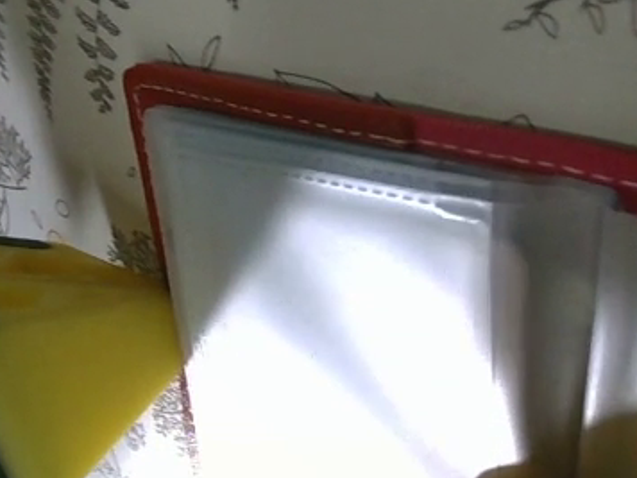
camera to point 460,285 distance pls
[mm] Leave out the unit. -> 81
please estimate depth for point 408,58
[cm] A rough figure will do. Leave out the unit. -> 8
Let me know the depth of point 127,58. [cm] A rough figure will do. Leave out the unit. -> 12
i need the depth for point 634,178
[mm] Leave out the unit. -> 66
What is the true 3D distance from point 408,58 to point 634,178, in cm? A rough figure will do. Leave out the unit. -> 3
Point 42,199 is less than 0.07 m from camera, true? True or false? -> False.
